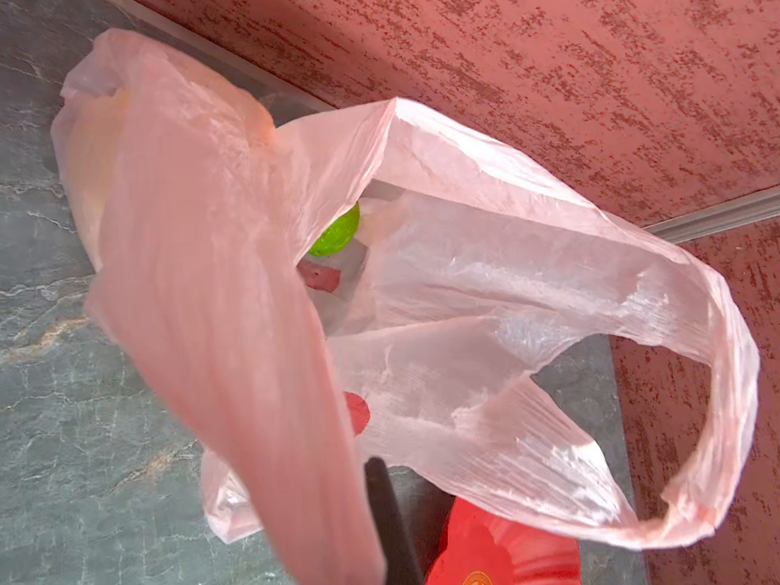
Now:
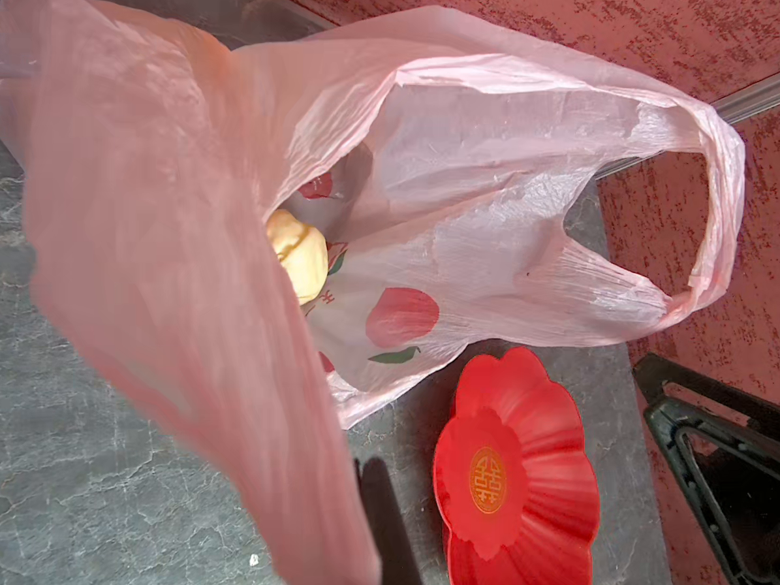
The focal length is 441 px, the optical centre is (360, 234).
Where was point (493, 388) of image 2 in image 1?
hidden
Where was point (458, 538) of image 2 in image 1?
out of view
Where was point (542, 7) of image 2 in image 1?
[552, 114]
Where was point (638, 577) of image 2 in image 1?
out of view
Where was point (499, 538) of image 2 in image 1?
out of view
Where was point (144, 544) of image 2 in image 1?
out of view
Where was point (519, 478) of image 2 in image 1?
out of view
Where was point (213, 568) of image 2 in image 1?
out of view
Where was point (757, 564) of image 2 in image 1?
moved
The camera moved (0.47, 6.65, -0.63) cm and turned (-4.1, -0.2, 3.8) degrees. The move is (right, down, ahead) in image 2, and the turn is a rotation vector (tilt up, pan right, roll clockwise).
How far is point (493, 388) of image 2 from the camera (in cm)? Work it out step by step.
In image 1: hidden, so can't triangulate
Estimated depth ≈ 49.8 cm
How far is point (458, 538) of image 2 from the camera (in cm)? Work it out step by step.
In image 1: out of view, so can't triangulate
Estimated depth ≈ 43.0 cm
